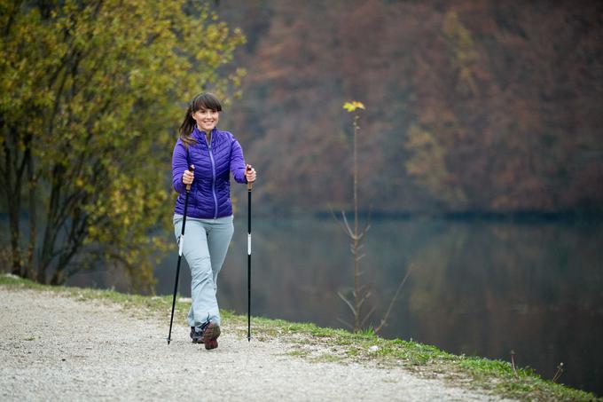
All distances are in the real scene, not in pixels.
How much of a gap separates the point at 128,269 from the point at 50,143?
398cm

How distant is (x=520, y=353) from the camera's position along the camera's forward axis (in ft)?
117

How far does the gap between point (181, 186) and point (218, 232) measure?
763mm

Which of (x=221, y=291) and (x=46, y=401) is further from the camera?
(x=221, y=291)

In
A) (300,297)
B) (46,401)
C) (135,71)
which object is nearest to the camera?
(46,401)

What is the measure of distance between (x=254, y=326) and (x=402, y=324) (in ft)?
68.5

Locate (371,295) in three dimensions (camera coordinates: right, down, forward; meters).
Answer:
(2.05, 2.73, 49.78)

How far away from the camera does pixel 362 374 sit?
14508mm

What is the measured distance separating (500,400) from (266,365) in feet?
9.75

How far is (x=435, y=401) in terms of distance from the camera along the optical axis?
12687mm

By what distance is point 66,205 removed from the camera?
35.3 m

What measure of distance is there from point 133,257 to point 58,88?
3660 millimetres

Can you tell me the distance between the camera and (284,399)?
505 inches

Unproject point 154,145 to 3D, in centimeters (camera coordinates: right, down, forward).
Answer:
(-311, -116, 3625)

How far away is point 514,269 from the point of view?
61.3 metres

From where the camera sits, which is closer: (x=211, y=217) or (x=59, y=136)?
(x=211, y=217)

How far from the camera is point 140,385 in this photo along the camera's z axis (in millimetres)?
13781

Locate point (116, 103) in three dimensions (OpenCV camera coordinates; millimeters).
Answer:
(-3602, -1901, 33344)

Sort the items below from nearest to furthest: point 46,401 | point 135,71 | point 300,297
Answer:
1. point 46,401
2. point 135,71
3. point 300,297

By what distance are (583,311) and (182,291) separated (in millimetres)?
10546

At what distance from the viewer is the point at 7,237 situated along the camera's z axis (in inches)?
1603

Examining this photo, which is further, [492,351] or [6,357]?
[492,351]

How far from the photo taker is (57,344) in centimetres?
1762
